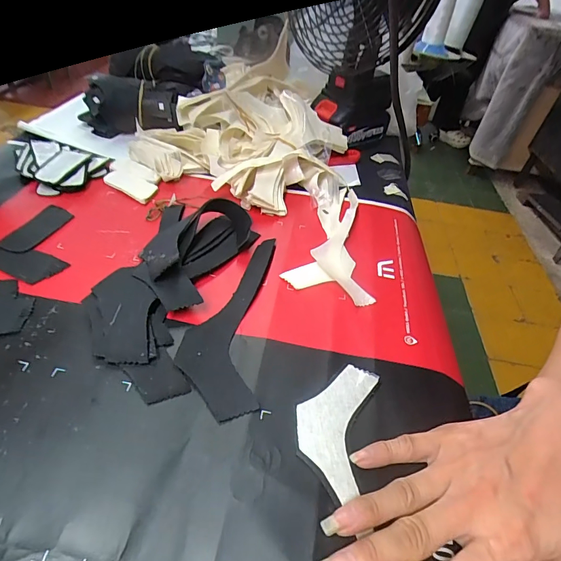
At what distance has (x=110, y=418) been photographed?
0.24 m

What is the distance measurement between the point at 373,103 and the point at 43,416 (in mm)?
527

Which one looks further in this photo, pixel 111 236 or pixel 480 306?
pixel 480 306

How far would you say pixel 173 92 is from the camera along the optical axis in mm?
518

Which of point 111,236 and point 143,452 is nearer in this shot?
point 143,452

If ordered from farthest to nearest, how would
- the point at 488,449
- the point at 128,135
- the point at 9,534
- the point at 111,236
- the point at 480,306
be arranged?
1. the point at 480,306
2. the point at 128,135
3. the point at 111,236
4. the point at 488,449
5. the point at 9,534

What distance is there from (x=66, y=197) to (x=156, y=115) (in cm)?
17.6

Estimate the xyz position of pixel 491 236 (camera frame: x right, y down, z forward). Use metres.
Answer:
(0.971, -0.205, 1.770)

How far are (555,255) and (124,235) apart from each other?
1855 millimetres

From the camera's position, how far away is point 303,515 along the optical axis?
21.3 centimetres

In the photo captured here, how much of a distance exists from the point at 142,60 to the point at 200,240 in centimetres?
37.3

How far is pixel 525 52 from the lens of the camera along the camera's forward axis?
5.453 feet

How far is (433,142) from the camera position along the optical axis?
2.51 m

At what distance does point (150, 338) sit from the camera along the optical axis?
0.903 ft

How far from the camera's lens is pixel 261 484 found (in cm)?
22.2

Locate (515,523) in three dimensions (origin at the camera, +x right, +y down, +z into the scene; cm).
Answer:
(11.8, 12.3, 19.4)

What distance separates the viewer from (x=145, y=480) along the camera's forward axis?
0.22 meters

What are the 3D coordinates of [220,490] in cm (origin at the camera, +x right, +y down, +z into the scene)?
(-3.4, 11.9, 21.8)

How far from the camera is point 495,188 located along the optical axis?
2.09m

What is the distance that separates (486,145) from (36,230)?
2.20 meters

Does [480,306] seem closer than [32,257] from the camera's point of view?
No

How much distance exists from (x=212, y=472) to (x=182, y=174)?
0.33 metres

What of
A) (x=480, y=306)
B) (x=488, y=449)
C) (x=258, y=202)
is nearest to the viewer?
(x=488, y=449)
